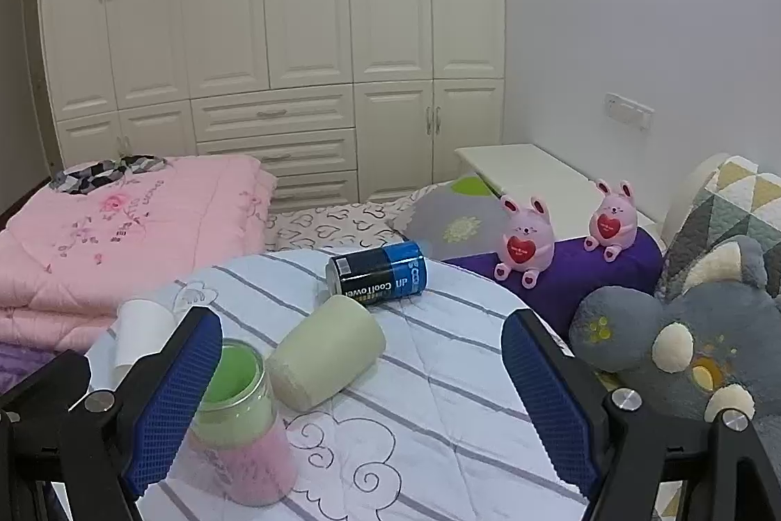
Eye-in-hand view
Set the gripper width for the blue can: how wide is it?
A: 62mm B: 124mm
A: 62mm
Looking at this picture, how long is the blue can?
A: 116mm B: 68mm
A: 116mm
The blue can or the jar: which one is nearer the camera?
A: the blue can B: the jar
B: the jar
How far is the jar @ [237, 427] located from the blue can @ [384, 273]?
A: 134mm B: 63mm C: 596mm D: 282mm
D: 282mm
